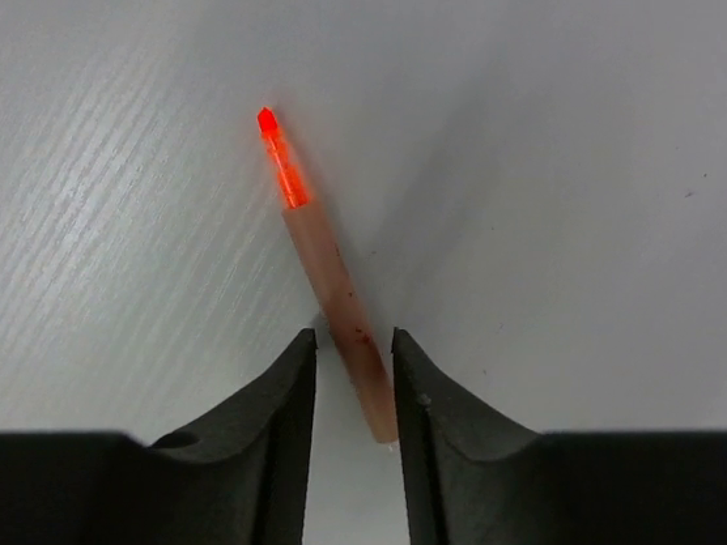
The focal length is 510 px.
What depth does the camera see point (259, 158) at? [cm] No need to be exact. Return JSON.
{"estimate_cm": 14}
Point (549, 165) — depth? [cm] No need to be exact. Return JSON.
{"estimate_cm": 15}
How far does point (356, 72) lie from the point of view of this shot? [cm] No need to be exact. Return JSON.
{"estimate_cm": 14}
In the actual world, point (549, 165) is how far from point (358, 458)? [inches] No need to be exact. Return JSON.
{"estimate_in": 4}
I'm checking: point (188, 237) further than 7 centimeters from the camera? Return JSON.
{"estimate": true}
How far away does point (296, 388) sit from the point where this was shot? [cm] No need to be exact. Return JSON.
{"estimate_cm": 10}
